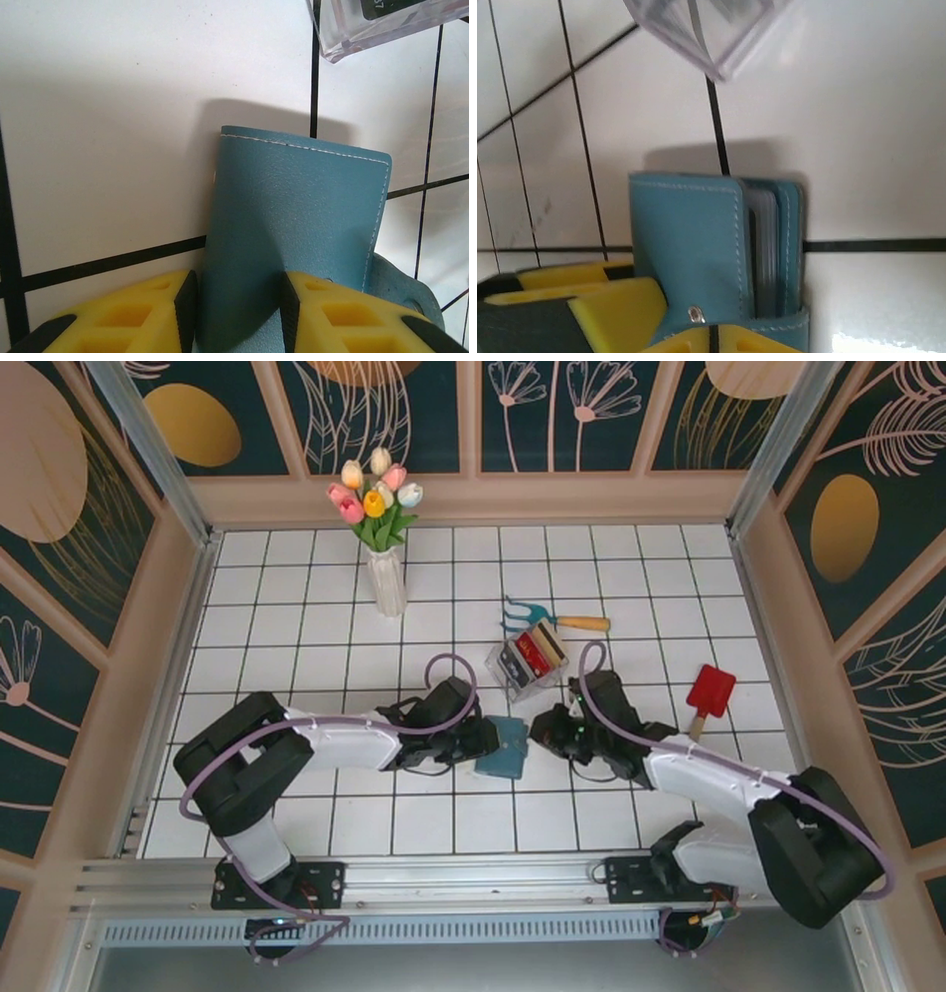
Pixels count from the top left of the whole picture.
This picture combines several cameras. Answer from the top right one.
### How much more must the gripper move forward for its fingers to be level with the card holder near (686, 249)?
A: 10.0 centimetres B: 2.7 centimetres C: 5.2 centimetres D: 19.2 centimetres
C

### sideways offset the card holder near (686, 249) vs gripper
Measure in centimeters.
left 1.0 centimetres

